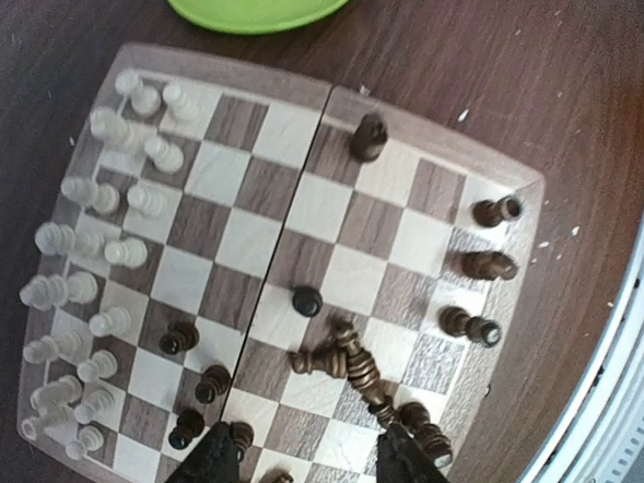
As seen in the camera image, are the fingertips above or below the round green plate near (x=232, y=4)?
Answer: below
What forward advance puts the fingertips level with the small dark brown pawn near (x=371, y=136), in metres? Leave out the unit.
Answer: 0.100
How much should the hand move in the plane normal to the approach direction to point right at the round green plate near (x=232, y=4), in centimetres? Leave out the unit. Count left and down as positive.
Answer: [5.4, -15.4]
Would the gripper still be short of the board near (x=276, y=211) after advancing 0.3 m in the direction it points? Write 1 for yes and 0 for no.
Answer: 0
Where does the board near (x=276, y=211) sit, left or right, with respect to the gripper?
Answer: left
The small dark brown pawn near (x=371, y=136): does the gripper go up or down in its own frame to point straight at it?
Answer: up
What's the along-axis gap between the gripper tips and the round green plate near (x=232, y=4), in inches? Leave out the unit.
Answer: 8.0
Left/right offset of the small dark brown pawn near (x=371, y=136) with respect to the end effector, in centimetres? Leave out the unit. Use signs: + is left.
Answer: -2.7
